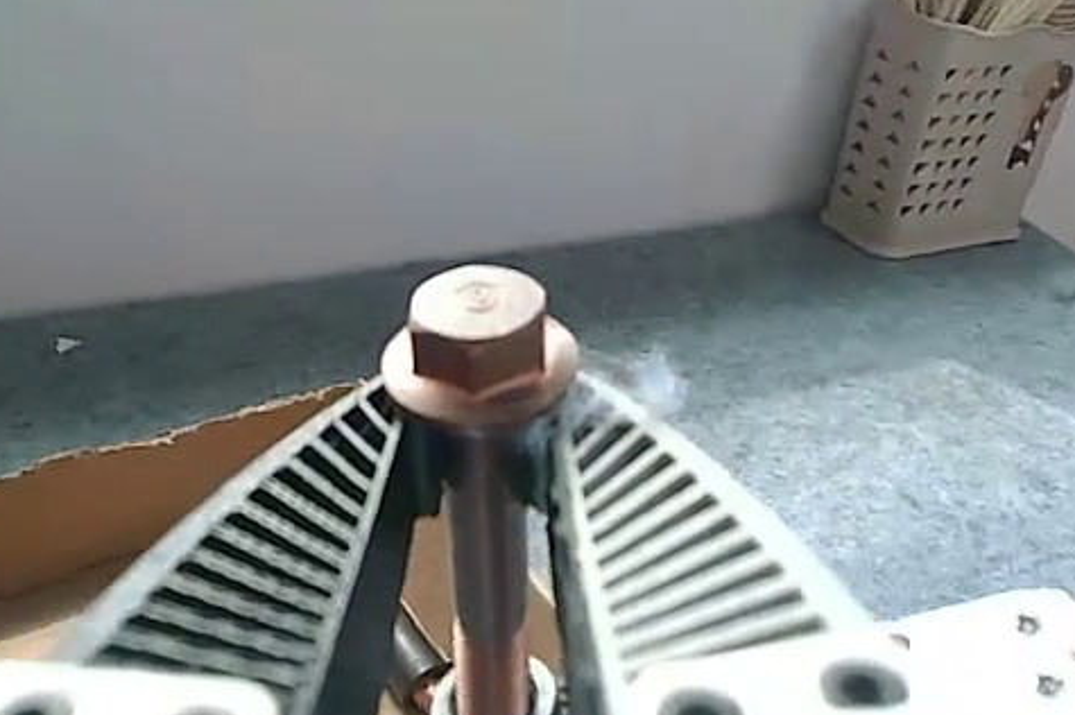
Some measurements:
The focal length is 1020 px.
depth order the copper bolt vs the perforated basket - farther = perforated basket
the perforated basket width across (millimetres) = 139
